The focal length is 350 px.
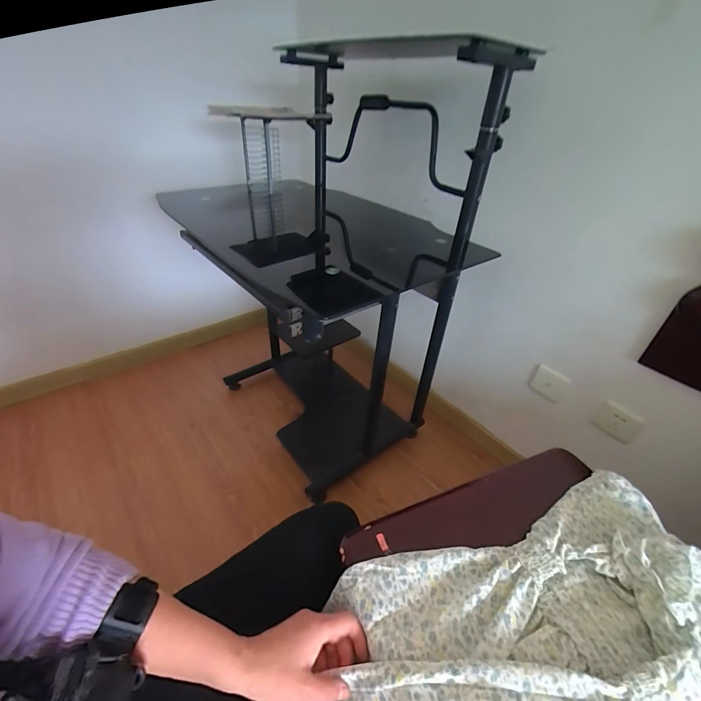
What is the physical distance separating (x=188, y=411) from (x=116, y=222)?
0.74 meters

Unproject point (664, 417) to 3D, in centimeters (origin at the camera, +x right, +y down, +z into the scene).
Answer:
(76.2, 16.4, 85.1)

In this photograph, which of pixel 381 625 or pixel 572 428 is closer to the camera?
pixel 381 625

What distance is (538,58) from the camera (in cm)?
70.7

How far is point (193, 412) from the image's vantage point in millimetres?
1437

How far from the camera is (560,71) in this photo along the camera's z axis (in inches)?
29.36

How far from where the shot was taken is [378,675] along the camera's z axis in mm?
348

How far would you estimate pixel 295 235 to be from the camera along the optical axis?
5.075 feet

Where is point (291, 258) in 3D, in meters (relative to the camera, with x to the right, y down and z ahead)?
(-0.220, -0.345, 1.310)

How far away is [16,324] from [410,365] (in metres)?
1.54

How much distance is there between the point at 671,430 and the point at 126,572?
111.2 centimetres

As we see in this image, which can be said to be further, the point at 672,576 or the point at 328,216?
the point at 328,216

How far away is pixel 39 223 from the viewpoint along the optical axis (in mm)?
1080

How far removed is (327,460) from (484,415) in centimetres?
57.4

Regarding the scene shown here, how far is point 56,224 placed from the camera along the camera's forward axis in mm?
1084

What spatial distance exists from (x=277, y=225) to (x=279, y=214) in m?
0.05

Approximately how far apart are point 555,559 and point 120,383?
1704mm

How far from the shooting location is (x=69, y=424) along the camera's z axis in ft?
4.46

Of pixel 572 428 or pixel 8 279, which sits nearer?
pixel 572 428

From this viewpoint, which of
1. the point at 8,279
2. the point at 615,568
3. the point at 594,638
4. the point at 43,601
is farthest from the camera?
the point at 8,279

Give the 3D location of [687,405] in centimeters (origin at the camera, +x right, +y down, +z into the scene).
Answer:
(77.9, 12.7, 81.1)

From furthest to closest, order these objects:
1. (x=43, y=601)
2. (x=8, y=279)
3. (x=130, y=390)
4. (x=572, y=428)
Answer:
(x=130, y=390)
(x=8, y=279)
(x=572, y=428)
(x=43, y=601)

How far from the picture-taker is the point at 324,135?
131.8 centimetres
